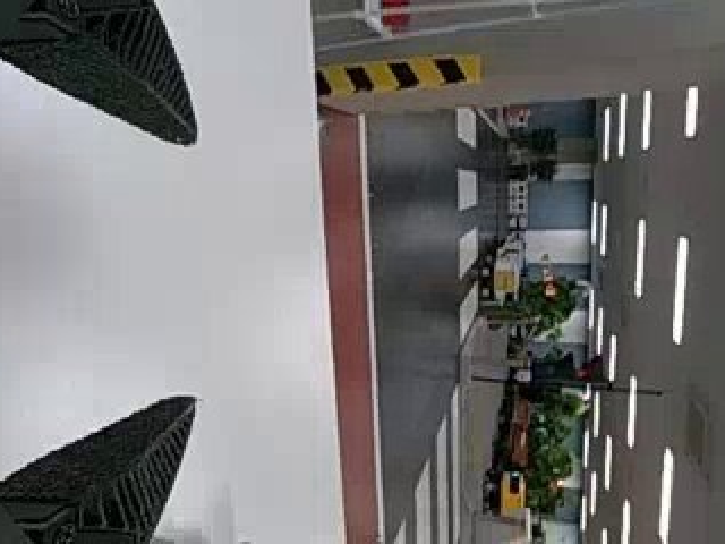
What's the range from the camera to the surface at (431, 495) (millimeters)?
Approx. 4985mm.

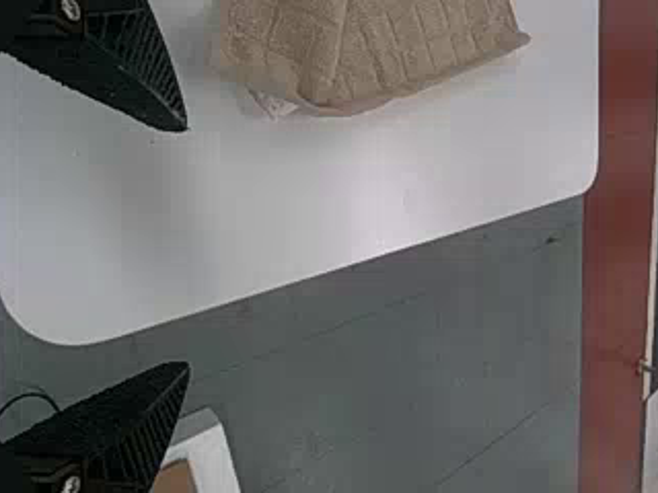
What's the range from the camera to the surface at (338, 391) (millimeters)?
Approx. 1407mm.

